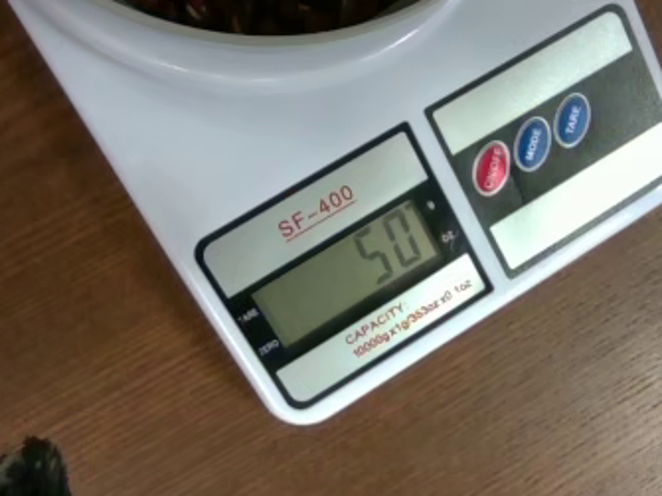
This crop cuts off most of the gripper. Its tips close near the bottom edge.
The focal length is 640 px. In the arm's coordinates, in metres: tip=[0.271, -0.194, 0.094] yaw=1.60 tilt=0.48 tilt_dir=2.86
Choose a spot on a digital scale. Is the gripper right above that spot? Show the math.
Digital scale: pixel (400, 202)
Going straight down, the gripper lands at: (328, 383)
Gap right in the image ≈ 0.018 m
Gap up in the image ≈ 0.050 m
Image right, in the arm's axes = (cos(yaw), sin(yaw)) = (cos(1.60), sin(1.60)) = (-0.029, 1.000)
Image up, in the arm's axes = (-sin(yaw), cos(yaw)) = (-1.000, -0.029)
Move = gap right × image right + gap up × image up = 0.018 × (-0.029, 1.000) + 0.050 × (-1.000, -0.029) = (-0.051, 0.017) m
Target = tip + move = (0.271, -0.194) + (-0.051, 0.017) = (0.220, -0.177) m
Length of the move = √((-0.051)² + 0.017²) = 0.054 m
Lined up (within 0.02 m)? 0.054 ≥ 0.02, so no
